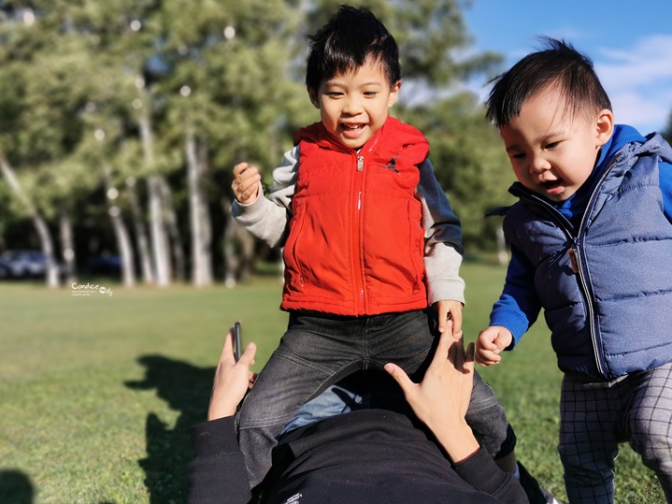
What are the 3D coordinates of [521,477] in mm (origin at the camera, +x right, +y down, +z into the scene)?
(764, 926, 2854)

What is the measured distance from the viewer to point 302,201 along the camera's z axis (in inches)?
117

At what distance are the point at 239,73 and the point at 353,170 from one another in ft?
72.3

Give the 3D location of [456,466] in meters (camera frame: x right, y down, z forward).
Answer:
(0.39, 0.69, 2.26)

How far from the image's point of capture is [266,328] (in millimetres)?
9619

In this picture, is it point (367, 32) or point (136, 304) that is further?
point (136, 304)

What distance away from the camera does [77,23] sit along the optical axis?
2442 cm

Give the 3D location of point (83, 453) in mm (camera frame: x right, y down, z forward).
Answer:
(-1393, 1115, 3873)

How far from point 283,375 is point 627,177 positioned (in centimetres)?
144

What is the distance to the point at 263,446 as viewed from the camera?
2.59 metres

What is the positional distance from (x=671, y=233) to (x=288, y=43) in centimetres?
2566

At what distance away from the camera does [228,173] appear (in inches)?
1159

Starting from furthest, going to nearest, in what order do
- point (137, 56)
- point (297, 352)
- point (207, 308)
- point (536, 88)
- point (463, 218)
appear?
point (463, 218) > point (137, 56) > point (207, 308) > point (297, 352) > point (536, 88)

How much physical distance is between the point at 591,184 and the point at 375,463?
4.02 feet

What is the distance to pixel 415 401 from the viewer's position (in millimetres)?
2391

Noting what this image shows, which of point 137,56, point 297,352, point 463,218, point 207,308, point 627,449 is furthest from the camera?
point 463,218

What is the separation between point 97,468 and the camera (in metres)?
3.61

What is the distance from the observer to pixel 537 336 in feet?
28.4

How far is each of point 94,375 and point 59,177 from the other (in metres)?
20.3

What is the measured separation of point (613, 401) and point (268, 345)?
5.20 meters

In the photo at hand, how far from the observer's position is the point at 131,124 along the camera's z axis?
27470 mm

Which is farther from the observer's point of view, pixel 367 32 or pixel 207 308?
pixel 207 308

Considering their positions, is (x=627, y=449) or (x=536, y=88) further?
(x=627, y=449)
